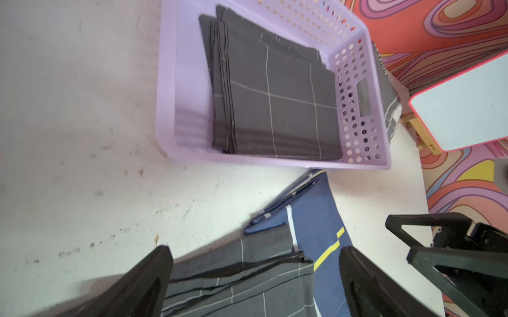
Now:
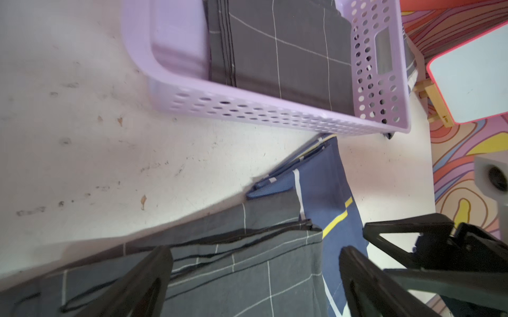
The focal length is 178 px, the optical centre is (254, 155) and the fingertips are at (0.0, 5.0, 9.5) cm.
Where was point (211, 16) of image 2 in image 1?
[215, 83]
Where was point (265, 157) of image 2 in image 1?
[261, 195]
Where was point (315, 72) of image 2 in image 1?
[304, 117]
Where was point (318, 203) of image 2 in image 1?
[311, 234]
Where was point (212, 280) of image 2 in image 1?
[213, 311]
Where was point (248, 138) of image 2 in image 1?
[245, 178]
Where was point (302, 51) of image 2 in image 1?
[291, 101]
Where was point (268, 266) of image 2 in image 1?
[263, 297]
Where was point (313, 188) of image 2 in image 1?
[305, 221]
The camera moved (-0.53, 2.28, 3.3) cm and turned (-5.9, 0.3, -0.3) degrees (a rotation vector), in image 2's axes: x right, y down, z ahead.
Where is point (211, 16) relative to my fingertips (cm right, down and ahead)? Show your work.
Same point in image 1: (215, 83)
Lens distortion: small
With the camera's turn undone = (215, 83) rotated by (5.9, -0.3, 0.3) degrees = (213, 60)
Parallax in y = 60 - 16 = 44 px
Pixels from centre = 60 - 155 = -95 px
Depth = (focal length * move down - pixels from centre * move ahead) / parallax = (178 * 2.28 - (-95) * 3.3) / 44 = (405.84 - (-313.5)) / 44 = 719.34 / 44 = 16.3 cm
Right of the camera ~ -4.0 cm
Down from the camera ~ -12.0 cm
From the fingertips = (right, down, depth) - fingertips = (-4.0, -12.0, 16.3) - (0.0, 5.0, 9.5) = (-4.0, -17.0, 6.8) cm
Is that point where the fingertips would close? no
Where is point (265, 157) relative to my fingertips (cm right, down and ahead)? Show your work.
Same point in image 1: (261, 195)
Lens distortion: small, but non-square pixels can throw off triangulation
Depth by eye ~ 21.3 cm
Right of the camera = (x - centre x) * depth / focal length = (265 - 254) * 21.3 / 178 = 1.3 cm
Down from the camera = (y - centre y) * depth / focal length = (157 - 155) * 21.3 / 178 = 0.2 cm
From the fingertips = (right, down, depth) - fingertips = (1.3, 0.2, 21.3) - (0.0, 5.0, 9.5) = (1.3, -4.8, 11.8) cm
Is that point where the fingertips would close? no
